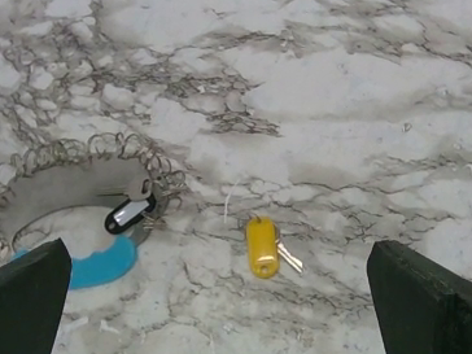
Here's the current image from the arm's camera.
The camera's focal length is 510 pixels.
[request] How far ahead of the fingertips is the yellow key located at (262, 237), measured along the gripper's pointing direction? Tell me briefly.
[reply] Approximately 14.0 centimeters.
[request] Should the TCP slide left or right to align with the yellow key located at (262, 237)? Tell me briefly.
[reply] For the yellow key located at (262, 237), it's right.
